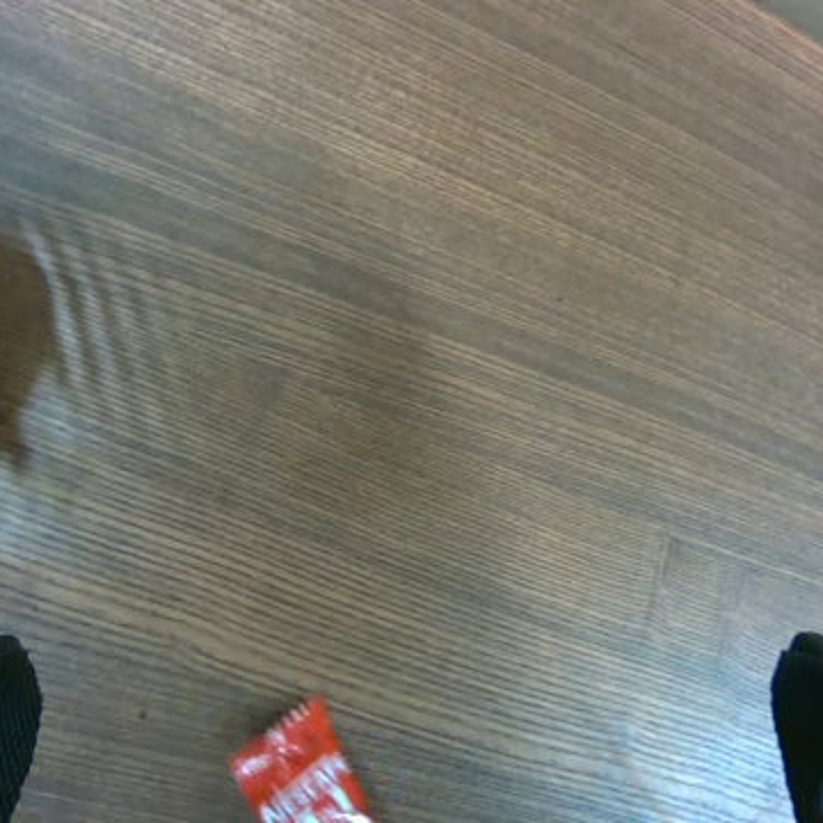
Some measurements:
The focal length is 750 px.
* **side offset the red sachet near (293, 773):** Left: 3.5 centimetres.
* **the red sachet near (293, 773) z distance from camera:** 22.9 centimetres.
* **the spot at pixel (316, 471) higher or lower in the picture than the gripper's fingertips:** Higher.
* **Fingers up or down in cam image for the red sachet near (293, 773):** Down.
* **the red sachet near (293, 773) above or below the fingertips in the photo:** Below.
